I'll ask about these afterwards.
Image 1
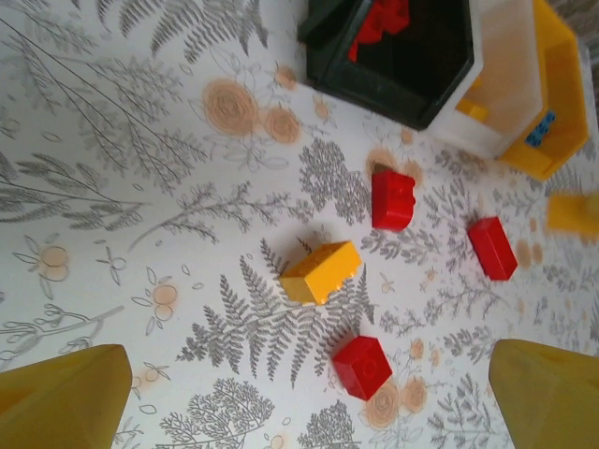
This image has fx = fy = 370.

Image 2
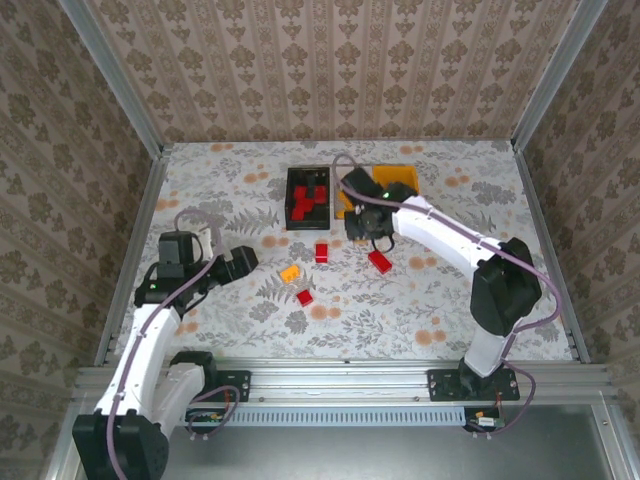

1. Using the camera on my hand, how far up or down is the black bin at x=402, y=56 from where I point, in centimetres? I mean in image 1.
up: 6.6cm
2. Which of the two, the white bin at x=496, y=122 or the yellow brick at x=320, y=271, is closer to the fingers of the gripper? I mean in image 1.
the yellow brick
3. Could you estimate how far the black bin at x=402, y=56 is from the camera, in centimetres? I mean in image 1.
34.0cm
